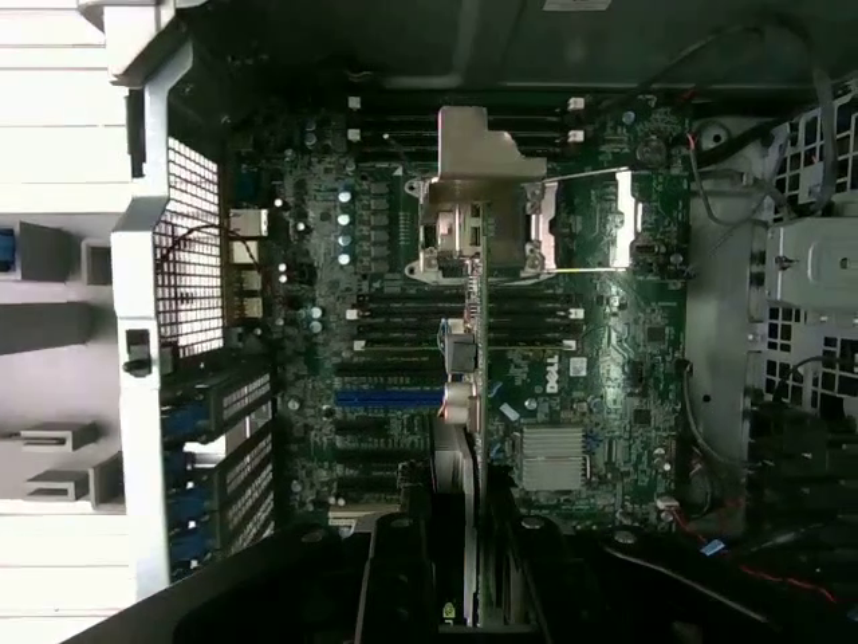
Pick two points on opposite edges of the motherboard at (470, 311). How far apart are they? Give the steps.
True span: about 30.3 cm
Edge pixels: (236, 311), (684, 311)
Apparent span = 684 - 236 = 448 px
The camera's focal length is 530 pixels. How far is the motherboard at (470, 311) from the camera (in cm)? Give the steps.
Distance from the camera = focal length * true span / apparent span = 530 * 30.3 / 448 = 35.8 cm
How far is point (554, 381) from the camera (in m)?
0.37
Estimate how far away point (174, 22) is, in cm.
21.0
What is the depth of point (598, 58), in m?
0.30
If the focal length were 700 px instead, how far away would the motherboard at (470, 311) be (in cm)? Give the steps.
Distance from the camera = focal length * true span / apparent span = 700 * 30.3 / 448 = 47.3 cm
